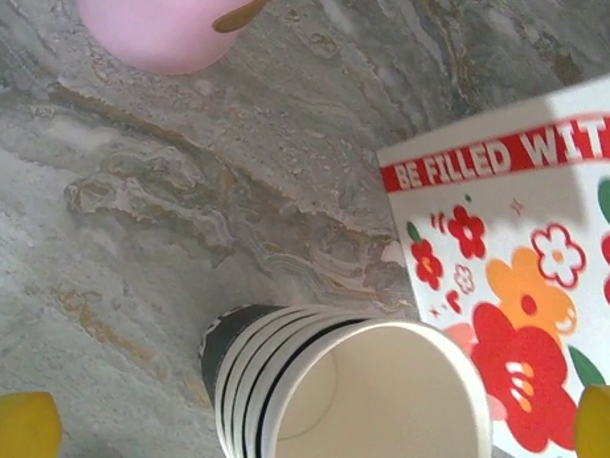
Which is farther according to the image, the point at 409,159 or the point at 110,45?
the point at 409,159

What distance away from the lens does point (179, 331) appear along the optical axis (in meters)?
0.327

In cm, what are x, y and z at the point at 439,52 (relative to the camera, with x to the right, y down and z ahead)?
(10.7, -13.9, 40.7)

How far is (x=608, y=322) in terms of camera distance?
238 mm

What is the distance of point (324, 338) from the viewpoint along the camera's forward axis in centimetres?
17.9

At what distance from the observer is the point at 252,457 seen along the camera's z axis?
0.180m

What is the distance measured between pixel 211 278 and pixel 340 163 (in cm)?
12.2

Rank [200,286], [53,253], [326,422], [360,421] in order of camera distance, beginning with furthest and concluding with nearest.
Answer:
[200,286]
[53,253]
[326,422]
[360,421]

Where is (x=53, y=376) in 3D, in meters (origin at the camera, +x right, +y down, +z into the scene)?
(-0.146, 0.085, 0.300)

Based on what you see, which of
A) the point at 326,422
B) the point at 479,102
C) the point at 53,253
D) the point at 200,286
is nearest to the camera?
the point at 326,422

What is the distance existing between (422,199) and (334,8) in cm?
15.3

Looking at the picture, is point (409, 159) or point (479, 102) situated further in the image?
point (479, 102)

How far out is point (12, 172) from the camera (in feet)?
0.963

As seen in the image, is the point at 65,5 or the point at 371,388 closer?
the point at 371,388

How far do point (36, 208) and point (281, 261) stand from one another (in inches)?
6.03

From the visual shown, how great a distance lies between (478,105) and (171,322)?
0.291 metres

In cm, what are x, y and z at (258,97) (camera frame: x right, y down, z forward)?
(-3.1, -8.9, 34.9)

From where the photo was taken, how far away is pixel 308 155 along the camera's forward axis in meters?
0.363

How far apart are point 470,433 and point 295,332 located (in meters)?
0.076

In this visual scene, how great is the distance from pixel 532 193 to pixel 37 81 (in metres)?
0.281

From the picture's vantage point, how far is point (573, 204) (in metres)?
0.238

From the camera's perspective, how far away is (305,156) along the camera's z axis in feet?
1.186

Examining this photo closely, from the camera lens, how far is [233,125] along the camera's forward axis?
34.3 cm
